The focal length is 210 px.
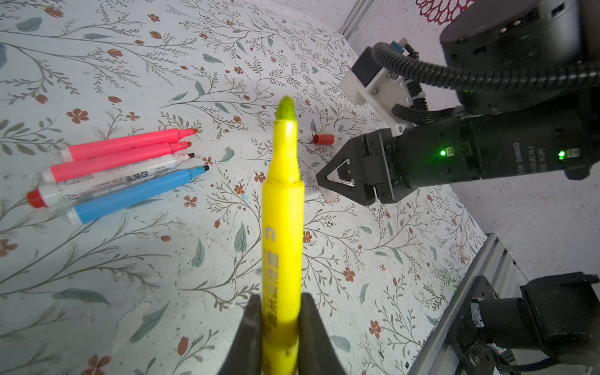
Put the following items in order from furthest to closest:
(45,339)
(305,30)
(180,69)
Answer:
(305,30) > (180,69) > (45,339)

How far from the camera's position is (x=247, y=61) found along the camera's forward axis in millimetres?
392

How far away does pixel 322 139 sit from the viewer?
366 mm

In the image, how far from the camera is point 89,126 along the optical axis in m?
0.21

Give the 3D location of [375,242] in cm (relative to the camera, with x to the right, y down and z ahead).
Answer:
(14.6, 8.5, 33.0)

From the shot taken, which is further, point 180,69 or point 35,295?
point 180,69

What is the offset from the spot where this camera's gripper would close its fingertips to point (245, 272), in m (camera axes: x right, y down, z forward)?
(-0.038, 0.034, 0.124)

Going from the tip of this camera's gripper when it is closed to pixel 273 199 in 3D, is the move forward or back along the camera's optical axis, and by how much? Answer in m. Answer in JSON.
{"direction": "back", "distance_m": 0.026}

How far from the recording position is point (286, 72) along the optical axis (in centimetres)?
43.9

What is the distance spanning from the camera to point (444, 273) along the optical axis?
37.7 centimetres

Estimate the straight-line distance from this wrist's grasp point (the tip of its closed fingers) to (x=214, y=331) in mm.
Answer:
128

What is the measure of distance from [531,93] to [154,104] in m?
0.33

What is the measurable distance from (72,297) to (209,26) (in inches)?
16.59

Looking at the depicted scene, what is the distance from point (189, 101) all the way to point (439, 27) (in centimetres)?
68.3

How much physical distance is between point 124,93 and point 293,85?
0.29 meters

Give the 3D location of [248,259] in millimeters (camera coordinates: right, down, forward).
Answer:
(-37, 75, 226)

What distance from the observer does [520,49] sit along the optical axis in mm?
112

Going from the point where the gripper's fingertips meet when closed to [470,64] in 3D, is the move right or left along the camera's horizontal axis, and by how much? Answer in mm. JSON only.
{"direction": "right", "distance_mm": 114}

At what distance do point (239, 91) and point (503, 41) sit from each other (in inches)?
12.03

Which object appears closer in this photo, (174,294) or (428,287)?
(174,294)

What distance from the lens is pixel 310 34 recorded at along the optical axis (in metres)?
0.60

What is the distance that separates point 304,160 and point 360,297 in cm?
19.8

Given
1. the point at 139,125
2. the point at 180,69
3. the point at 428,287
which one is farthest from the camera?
the point at 428,287

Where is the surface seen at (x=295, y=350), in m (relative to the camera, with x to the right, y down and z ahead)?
(0.004, 0.046, 0.062)

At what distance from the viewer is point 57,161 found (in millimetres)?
188

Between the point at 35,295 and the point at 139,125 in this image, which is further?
the point at 139,125

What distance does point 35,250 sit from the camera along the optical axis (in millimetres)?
156
